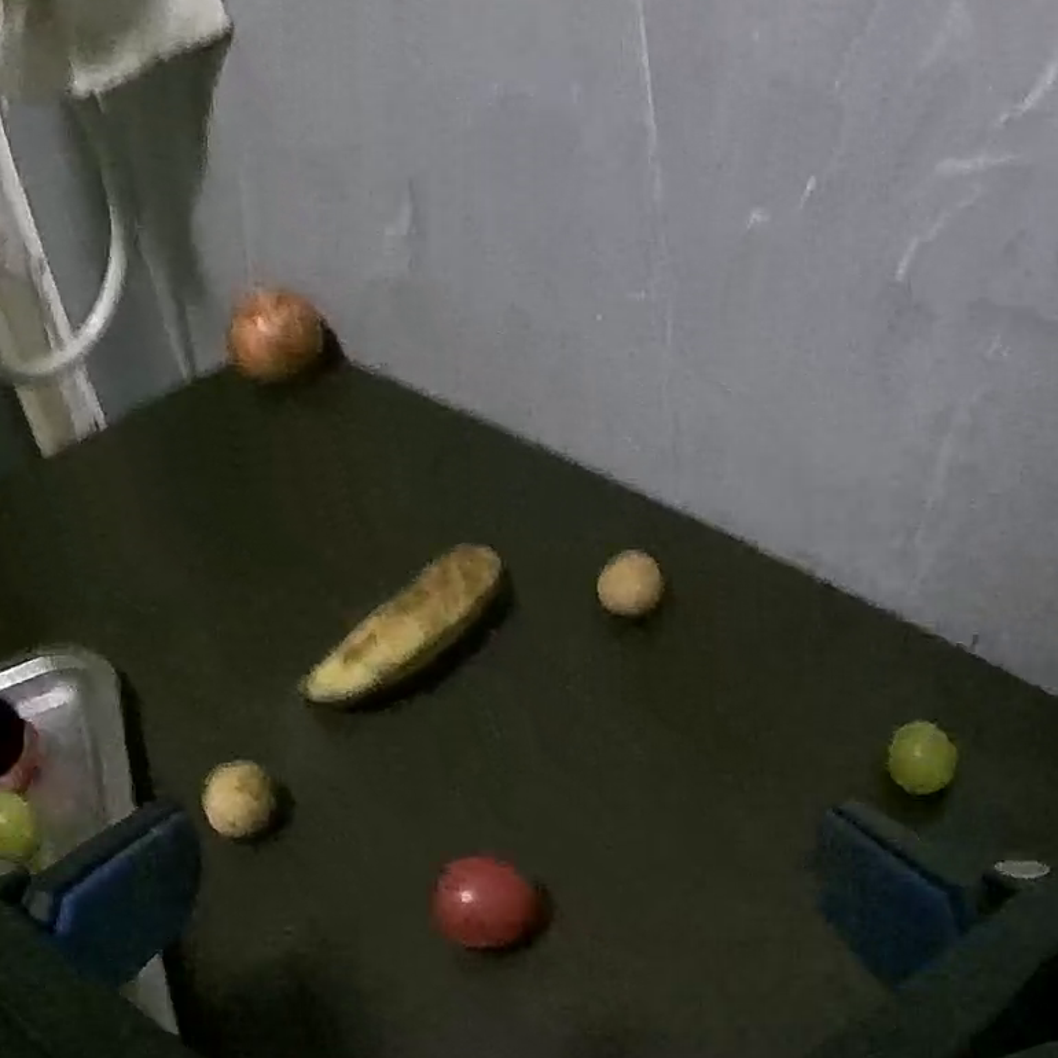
With the gripper opened to 0.7 in, will the round reddish fruit @ (482, 900) fit between the fingers? (Y/N)
Answer:
N.
what depth is the green fruit @ (925, 757) at
Give it in inches.
Answer:
12.9 in.
